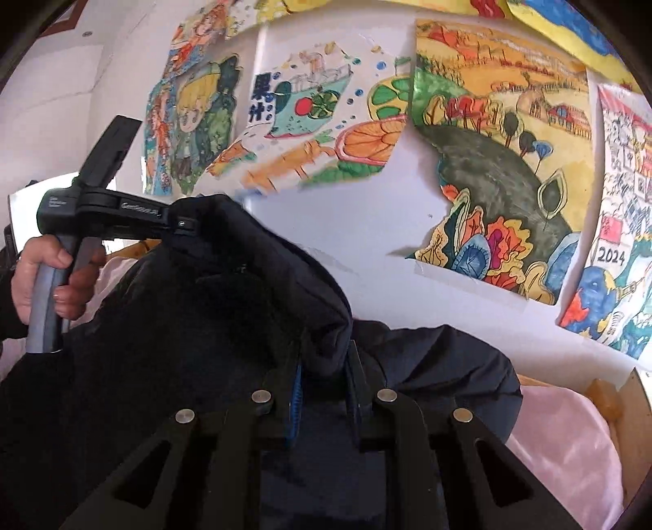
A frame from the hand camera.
Give the depth of the spot at pixel x=228, y=157 relative to the camera.
(A) 7.3 in
(B) 15.3 in
(B) 15.3 in
Give the depth of the spot at pixel x=442, y=286 relative to the camera.
(A) 12.0 in
(B) 22.5 in
(A) 12.0 in
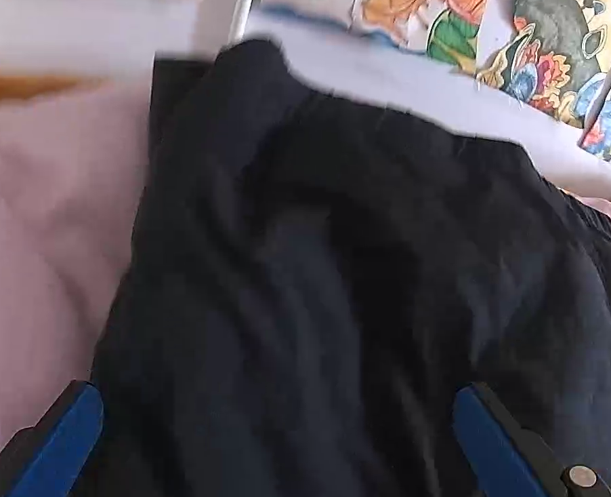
Give the depth of the spot at pixel x=503, y=301 relative to the camera.
(A) 2.3 in
(B) 7.2 in
(C) 1.3 in
(D) 4.0 in
(B) 7.2 in
Give the depth of the spot at pixel x=2, y=116 relative to the camera.
(A) 9.2 in
(B) 4.8 in
(C) 17.5 in
(D) 33.4 in
(A) 9.2 in
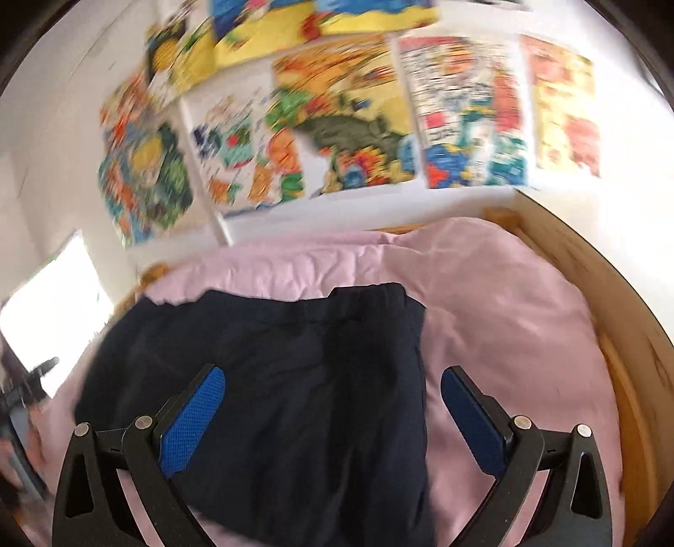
Give the depth of the spot at pixel x=115, y=255 relative to the camera.
(A) 52.1 in
(B) 85.8 in
(C) 19.2 in
(D) 31.7 in
(D) 31.7 in
Give the depth of the spot at pixel x=328, y=500 relative to the camera.
(A) 5.0 in
(B) 7.2 in
(A) 5.0 in
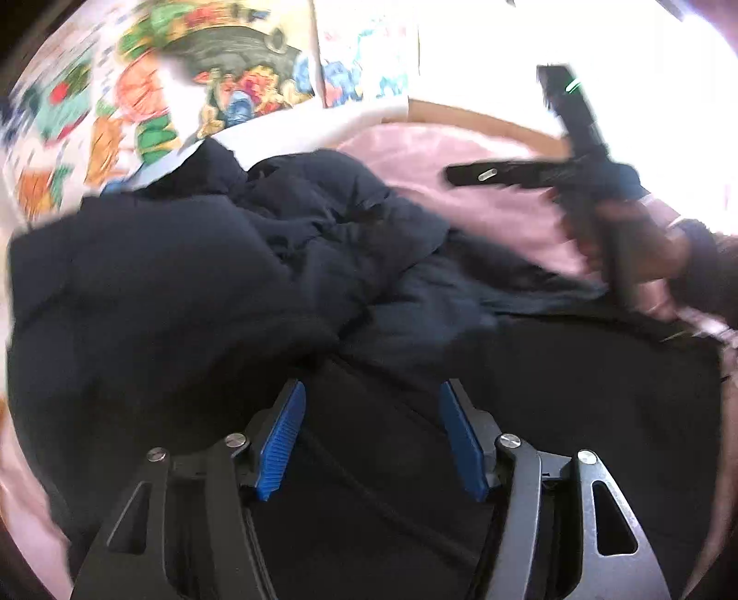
Give the depth of the spot at pixel x=354, y=471 relative to the camera.
(A) 9.4 in
(B) 20.0 in
(C) 4.4 in
(D) 42.6 in
(C) 4.4 in
Give the depth of the spot at pixel x=247, y=187 relative to the camera.
(A) 4.6 in
(B) 10.6 in
(C) 7.0 in
(D) 16.1 in
(B) 10.6 in
